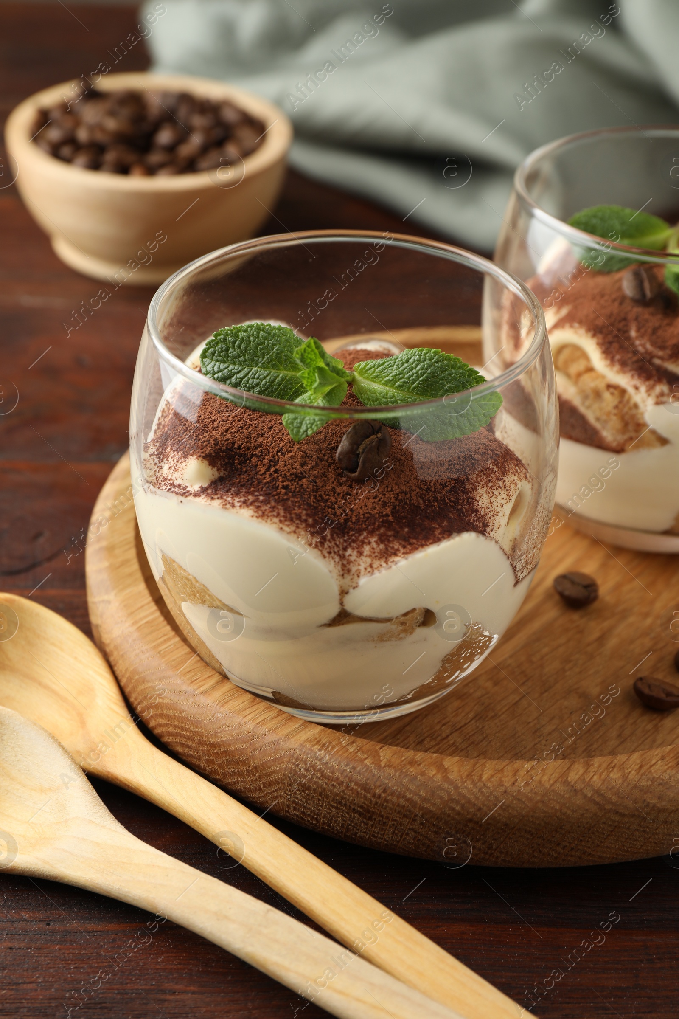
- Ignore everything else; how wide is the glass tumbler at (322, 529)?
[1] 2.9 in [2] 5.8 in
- 1
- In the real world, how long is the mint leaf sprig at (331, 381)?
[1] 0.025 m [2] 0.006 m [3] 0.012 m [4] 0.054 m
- 4
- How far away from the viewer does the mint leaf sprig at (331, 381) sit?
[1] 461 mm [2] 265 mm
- 2
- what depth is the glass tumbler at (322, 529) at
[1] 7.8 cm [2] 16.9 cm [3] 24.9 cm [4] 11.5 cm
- 3
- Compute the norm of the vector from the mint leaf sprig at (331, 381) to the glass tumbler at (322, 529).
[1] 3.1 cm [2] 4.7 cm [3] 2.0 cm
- 1
